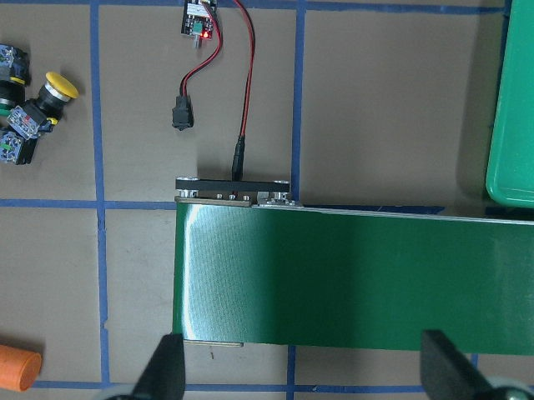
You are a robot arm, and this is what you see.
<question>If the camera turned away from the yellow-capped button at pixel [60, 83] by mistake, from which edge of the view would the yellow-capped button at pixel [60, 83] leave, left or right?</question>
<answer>left</answer>
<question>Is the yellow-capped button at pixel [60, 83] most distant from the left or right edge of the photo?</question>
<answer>right</answer>
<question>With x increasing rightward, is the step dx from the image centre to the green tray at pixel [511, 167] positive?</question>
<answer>yes</answer>
